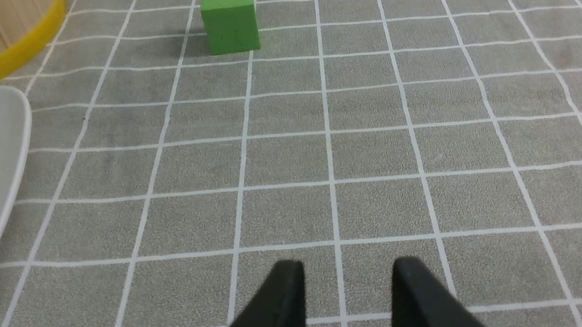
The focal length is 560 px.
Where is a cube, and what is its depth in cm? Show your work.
Pixel: (230, 16)
Endpoints: (203, 21), (255, 14)
Size in pixels = √((255 - 203)² + (21 - 14)²) = 52 px
Real size ≈ 3.3 cm
Distance = focal length · real size / size in pixels = 560 · 3.3 / 52 = 35.5 cm
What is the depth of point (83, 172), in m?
0.302
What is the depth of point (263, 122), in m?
0.324
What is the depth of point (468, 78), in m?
0.341
